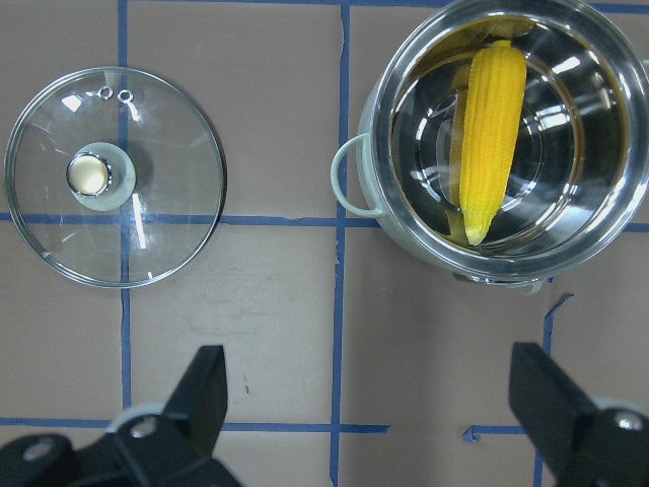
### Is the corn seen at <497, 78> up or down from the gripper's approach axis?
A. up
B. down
A. up

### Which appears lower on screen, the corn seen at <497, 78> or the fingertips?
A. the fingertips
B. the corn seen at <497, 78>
A. the fingertips

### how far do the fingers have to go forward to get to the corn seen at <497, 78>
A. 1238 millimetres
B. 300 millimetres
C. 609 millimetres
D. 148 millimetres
B. 300 millimetres

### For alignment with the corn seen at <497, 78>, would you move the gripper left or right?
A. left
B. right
B. right

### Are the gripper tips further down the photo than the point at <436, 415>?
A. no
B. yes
A. no

